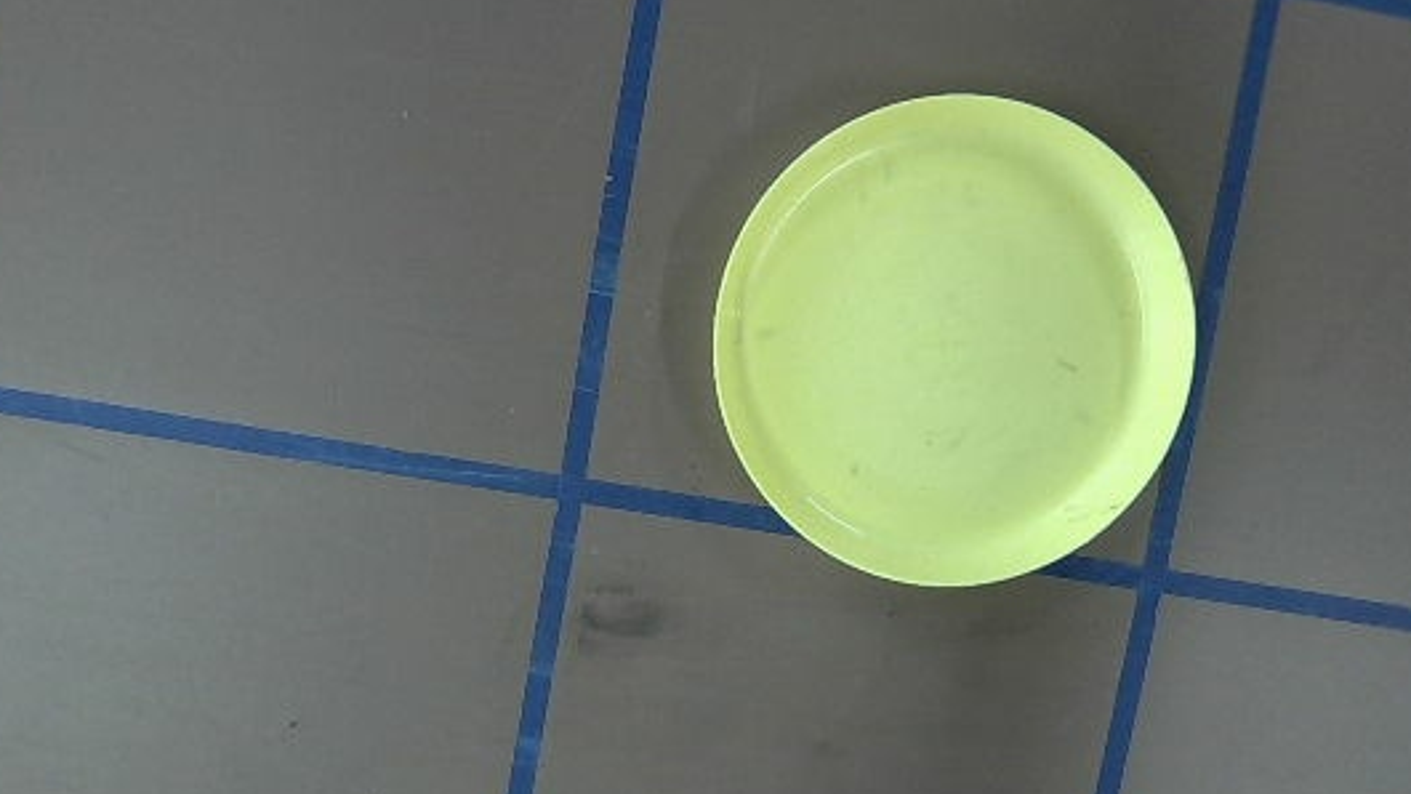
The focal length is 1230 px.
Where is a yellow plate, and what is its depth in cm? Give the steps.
Position in the image: (951, 326)
Opposite edges: (781, 512), (1127, 166)
Size in the image = √((1127 - 781)² + (512 - 166)²) = 489 px
Physical size ≈ 18.3 cm
Distance = focal length · physical size / size in the image = 1230 · 18.3 / 489 = 46.0 cm
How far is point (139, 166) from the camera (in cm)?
45.6
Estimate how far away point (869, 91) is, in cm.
46.8
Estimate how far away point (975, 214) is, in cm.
47.1
